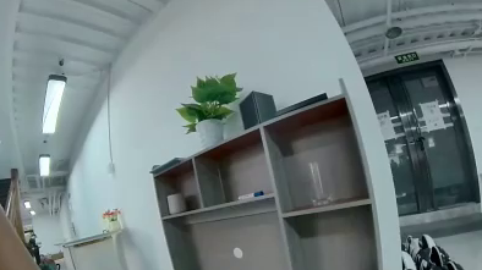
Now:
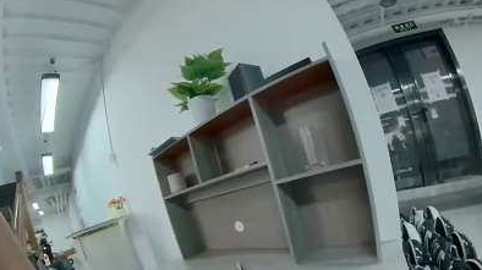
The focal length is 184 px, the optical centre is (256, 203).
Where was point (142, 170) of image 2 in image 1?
[141, 186]
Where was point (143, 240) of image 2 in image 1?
[136, 255]
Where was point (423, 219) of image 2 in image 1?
[419, 247]
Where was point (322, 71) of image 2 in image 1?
[337, 107]
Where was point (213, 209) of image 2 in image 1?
[212, 233]
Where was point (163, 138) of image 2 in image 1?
[167, 158]
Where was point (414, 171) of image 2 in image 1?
[409, 198]
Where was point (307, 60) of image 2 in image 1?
[323, 96]
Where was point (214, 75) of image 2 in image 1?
[225, 99]
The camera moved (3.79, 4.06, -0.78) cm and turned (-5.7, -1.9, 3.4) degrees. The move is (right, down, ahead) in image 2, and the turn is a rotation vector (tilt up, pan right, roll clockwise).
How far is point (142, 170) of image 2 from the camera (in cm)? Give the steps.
In image 1: (141, 186)
Lens distortion: too large to triangulate
Depth by eye: about 121.0 cm
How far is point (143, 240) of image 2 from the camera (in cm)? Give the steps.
In image 1: (136, 255)
Lens distortion: too large to triangulate
Depth by eye: about 149.4 cm
